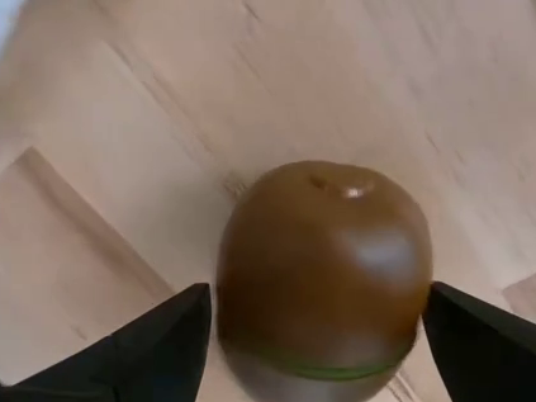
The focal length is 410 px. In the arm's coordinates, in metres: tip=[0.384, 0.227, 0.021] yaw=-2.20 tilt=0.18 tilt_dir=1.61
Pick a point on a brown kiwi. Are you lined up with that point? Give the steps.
Brown kiwi: at (322, 254)
Going straight down, the gripper lands at: (322, 298)
Offset right in the picture ≈ -0.001 m
Offset up in the picture ≈ 0.022 m
Picture right, in the arm's axes = (cos(yaw), sin(yaw)) = (cos(-2.20), sin(-2.20)) = (-0.589, -0.808)
Picture up, in the arm's axes = (-sin(yaw), cos(yaw)) = (0.808, -0.589)
Move = offset right × picture right + offset up × picture up = -0.001 × (-0.589, -0.808) + 0.022 × (0.808, -0.589) = (0.018, -0.012) m
Goal = tip + move = (0.384, 0.227) + (0.018, -0.012) = (0.402, 0.215) m
Length of the move = √(0.018² + (-0.012)²) = 0.022 m
Lined up (within 0.02 m)? 0.022 ≥ 0.02, so no
